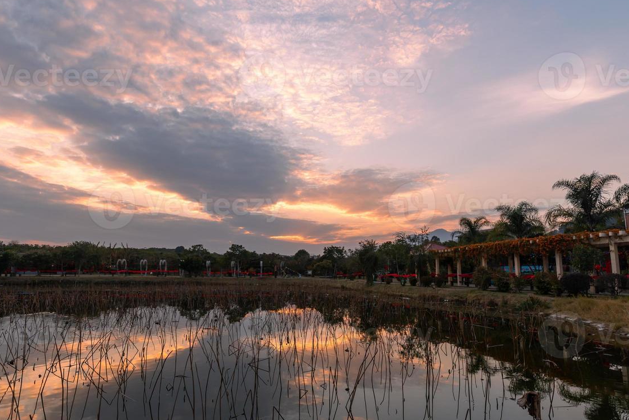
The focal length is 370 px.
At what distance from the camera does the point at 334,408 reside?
22.4 ft

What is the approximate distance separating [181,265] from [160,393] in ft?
135

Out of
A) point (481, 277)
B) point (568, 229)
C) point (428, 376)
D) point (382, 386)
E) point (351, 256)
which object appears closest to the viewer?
point (428, 376)

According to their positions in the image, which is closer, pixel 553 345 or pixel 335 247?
pixel 553 345

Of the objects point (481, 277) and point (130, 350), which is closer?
point (130, 350)

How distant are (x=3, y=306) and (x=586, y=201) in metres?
39.4

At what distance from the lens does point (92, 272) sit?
5059cm

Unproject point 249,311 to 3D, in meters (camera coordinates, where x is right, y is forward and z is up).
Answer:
(-3.71, 20.32, -5.82)

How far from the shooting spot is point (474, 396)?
7628 millimetres

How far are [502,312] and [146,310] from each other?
18049 millimetres

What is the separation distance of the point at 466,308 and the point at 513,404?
12.8 m

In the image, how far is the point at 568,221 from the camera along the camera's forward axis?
32.2 m

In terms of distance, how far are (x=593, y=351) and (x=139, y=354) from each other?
44.5ft

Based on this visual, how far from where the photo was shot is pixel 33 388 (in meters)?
7.29

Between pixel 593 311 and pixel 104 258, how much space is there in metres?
55.9

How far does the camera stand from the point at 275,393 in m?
7.58

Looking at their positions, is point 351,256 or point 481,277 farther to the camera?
point 351,256

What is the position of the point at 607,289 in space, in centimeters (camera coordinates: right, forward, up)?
(1420, 1828, -395)

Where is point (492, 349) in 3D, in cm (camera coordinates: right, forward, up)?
(577, 1200, -458)

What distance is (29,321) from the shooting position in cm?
1483

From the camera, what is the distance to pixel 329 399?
732 cm

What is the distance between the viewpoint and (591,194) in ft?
97.9

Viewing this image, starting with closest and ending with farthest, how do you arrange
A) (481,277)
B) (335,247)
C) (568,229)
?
1. (481,277)
2. (568,229)
3. (335,247)
